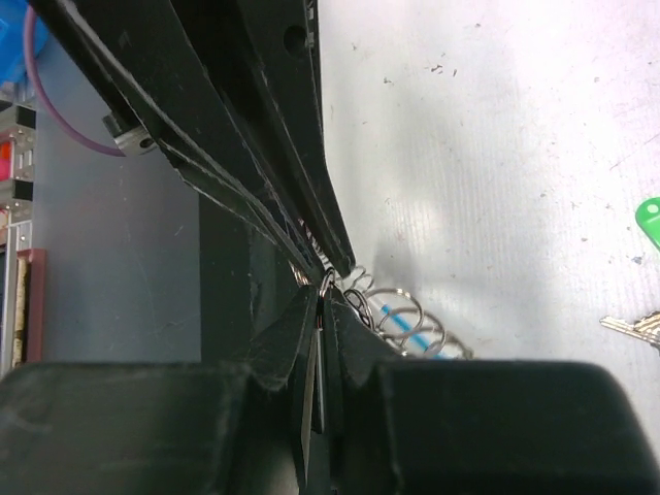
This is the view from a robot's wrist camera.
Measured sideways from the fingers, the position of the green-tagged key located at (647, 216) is 0.201 m right.
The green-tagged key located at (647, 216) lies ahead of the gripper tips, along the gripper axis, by 0.093 m.
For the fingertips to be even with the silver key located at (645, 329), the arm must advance 0.038 m.
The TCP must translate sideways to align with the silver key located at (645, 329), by 0.197 m right.
